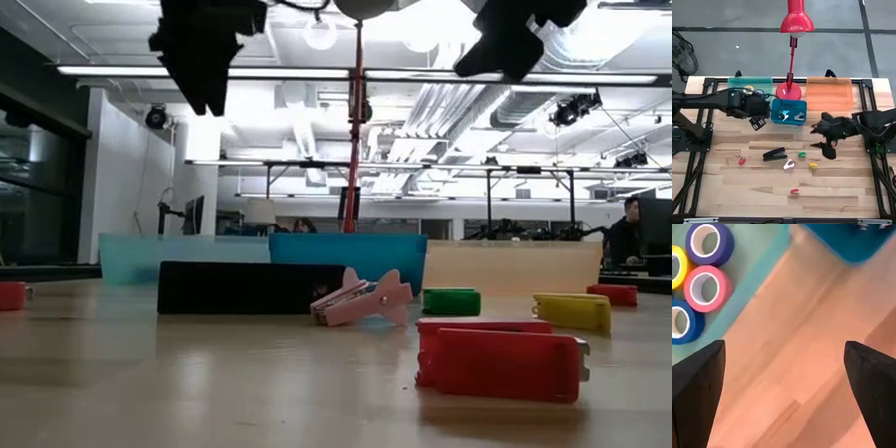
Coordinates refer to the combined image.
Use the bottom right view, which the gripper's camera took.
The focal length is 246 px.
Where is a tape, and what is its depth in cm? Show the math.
Location: (688, 282)
Edge pixels: (689, 305), (722, 272)
Size in pixels = √((722 - 689)² + (305 - 272)²) = 47 px
True size ≈ 6.3 cm
Distance = focal length × true size / size in pixels = 246 × 6.3 / 47 = 33.0 cm
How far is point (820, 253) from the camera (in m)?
0.30
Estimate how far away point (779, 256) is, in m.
0.31
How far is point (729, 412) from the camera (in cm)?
33.6
